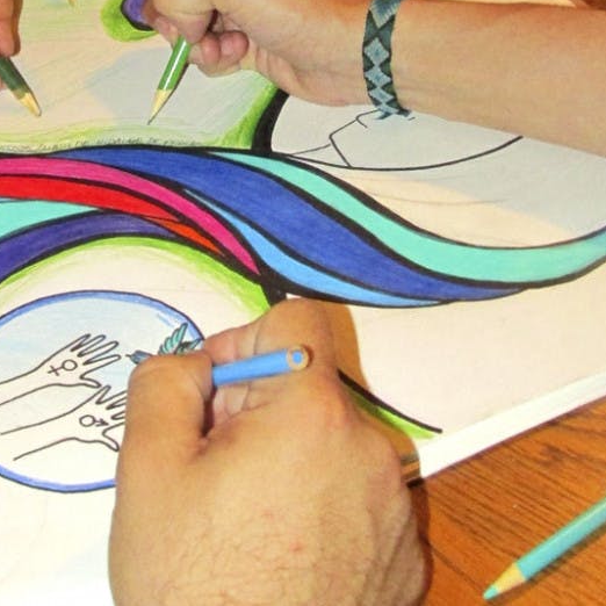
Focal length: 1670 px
### What is the depth value of the blue colored pencil located at 261,366? Answer in millimetres.
730 millimeters

### The wristband located at 381,52 — depth? Answer in millimetres.
912 millimeters

